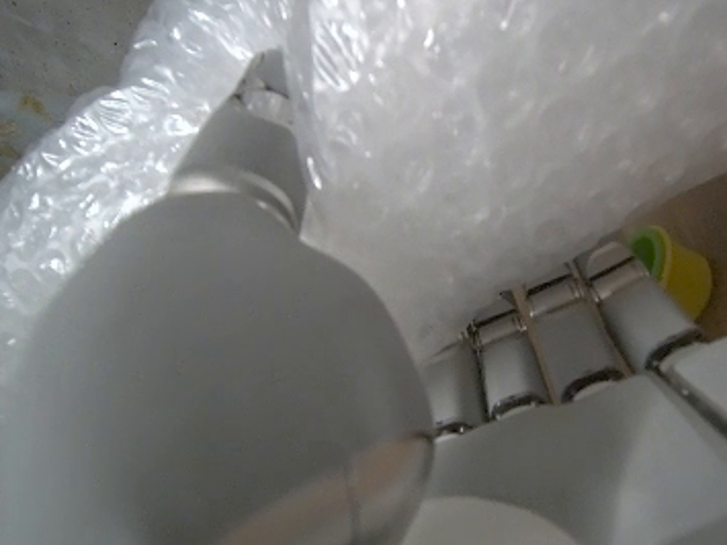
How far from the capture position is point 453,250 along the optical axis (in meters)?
0.099

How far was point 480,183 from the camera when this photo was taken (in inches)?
3.62

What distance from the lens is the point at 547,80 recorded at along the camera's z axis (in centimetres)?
8.2

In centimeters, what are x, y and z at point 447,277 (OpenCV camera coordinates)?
(2.0, 0.1, 10.3)

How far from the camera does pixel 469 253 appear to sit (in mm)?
99

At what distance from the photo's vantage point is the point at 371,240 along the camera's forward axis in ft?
0.330

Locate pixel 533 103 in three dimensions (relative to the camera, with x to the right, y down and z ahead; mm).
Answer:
(33, -30, 84)

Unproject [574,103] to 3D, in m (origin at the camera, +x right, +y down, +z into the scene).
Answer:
(0.040, -0.030, 0.082)

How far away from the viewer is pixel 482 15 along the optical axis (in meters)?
0.082

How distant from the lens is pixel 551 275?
102mm

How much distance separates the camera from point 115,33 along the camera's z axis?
0.958m

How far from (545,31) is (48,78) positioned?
1200mm

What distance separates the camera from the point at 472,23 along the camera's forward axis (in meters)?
0.083

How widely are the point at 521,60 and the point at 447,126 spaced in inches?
0.69
